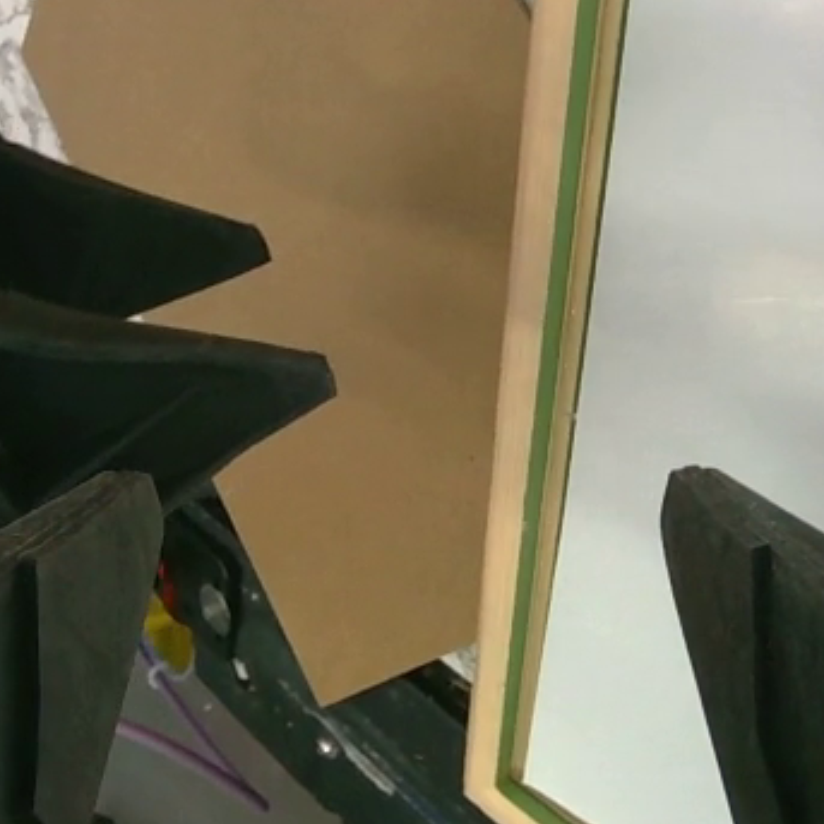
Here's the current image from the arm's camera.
Question: how much do we shift the wrist sideways to center the fingers on the plain brown backing board at column 279, row 34
1) left 5.8 cm
2) right 5.8 cm
Answer: 1

Question: fingertips to the plain brown backing board at column 279, row 34, forward component along the approach axis only?
1) 10.0 cm
2) 25.7 cm
3) 16.0 cm
Answer: 2

